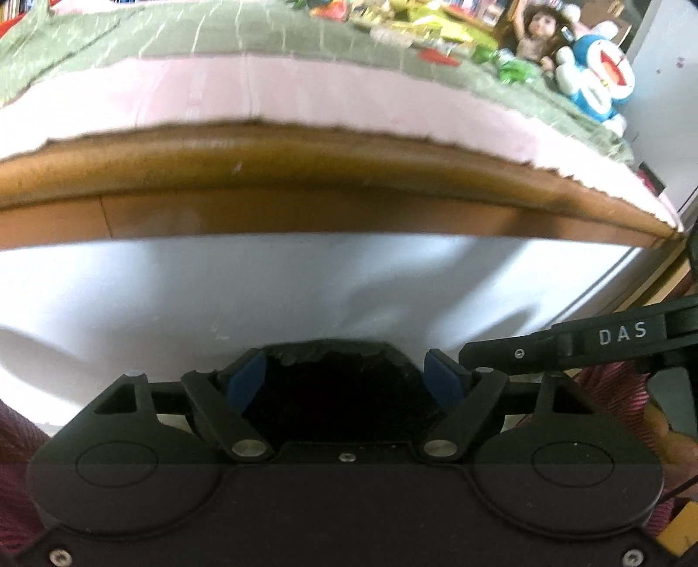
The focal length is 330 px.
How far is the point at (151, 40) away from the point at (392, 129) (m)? 0.183 metres.
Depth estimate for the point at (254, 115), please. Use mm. 111 millimetres.
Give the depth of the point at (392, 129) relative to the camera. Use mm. 134 millimetres.
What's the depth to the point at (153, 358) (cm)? 29.8 centimetres.
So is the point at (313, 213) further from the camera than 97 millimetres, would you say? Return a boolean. True
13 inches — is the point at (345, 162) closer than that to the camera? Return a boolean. True
